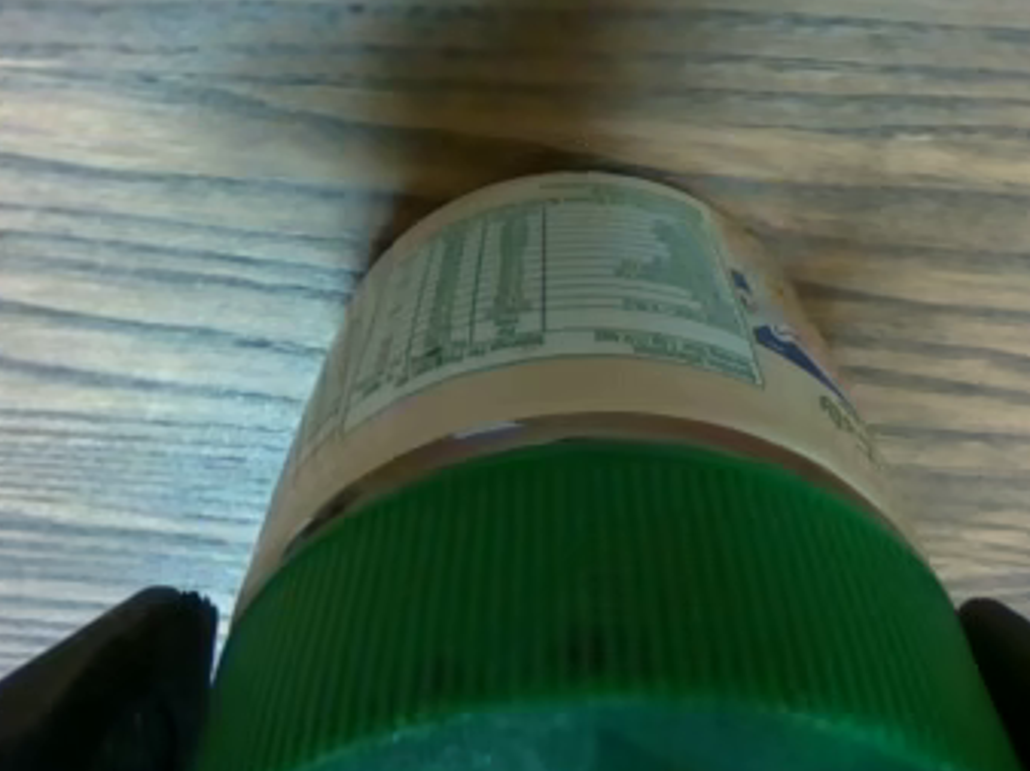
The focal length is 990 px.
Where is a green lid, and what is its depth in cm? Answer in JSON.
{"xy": [604, 638], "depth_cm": 6.6}
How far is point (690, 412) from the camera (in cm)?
8.7
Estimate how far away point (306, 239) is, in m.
0.132
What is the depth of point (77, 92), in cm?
12.2
